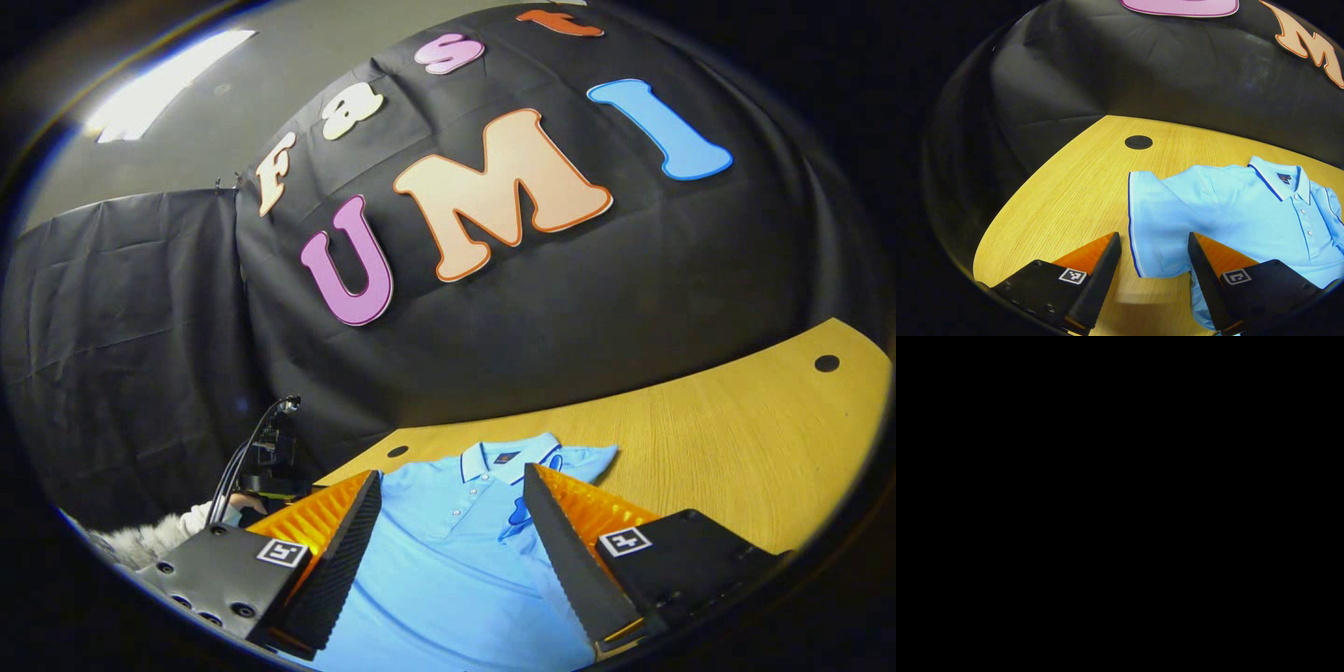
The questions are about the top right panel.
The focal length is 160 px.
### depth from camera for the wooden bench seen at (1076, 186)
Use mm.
About 212 mm

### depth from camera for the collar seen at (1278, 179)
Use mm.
About 180 mm

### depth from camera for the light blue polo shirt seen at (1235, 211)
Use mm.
About 161 mm

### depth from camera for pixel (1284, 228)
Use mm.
About 115 mm

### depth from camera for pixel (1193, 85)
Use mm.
About 285 mm

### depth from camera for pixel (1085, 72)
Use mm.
About 337 mm

